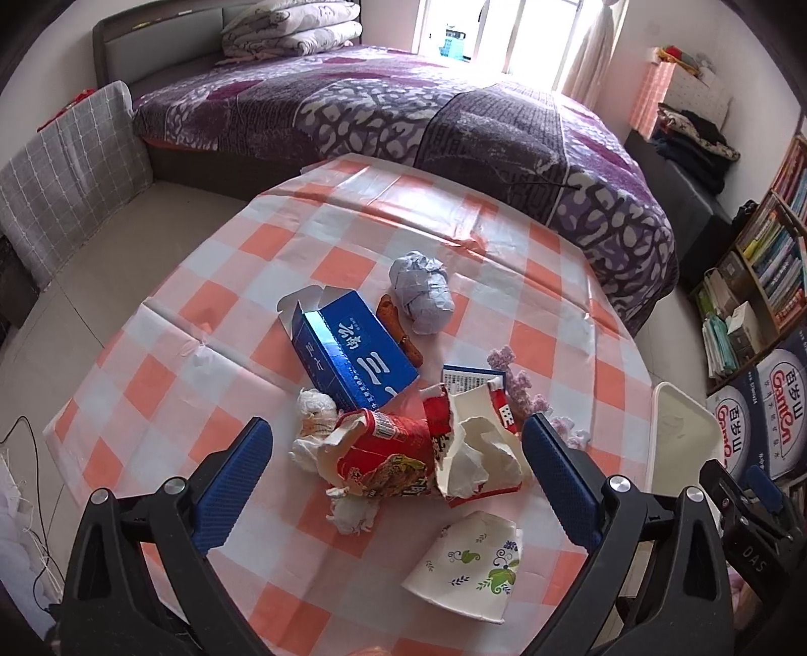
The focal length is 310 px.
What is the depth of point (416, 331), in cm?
29.3
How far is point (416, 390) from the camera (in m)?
0.27
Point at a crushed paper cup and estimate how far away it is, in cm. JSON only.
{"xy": [466, 575], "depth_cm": 16.4}
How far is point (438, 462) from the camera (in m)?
0.18
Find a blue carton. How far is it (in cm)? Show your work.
Position in the image: (348, 353)
Endpoints: (306, 371), (376, 319)
Size in the image = sqrt((376 - 306)^2 + (371 - 319)^2) = 87 px
Actual size ≈ 7.2 cm
Distance = focal length * actual size / size in the image = 310 * 7.2 / 87 = 25.7 cm
